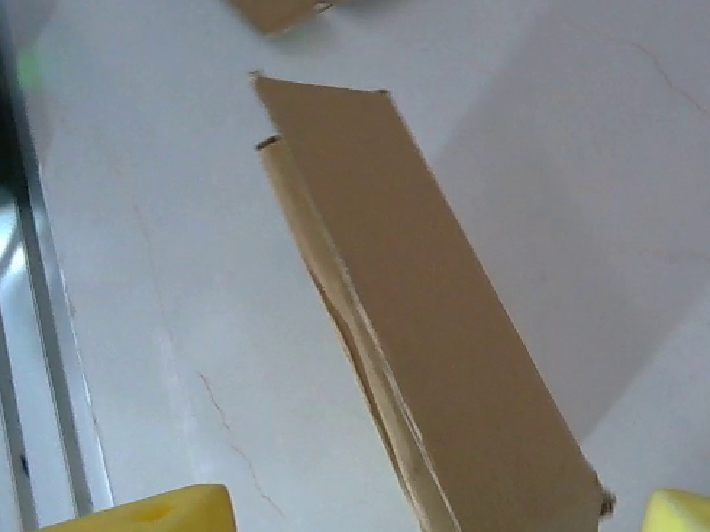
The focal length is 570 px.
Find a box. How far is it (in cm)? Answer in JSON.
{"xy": [428, 354], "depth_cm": 14.5}
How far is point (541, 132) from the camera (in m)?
0.369
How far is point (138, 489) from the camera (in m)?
0.307
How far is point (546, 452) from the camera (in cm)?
15.0
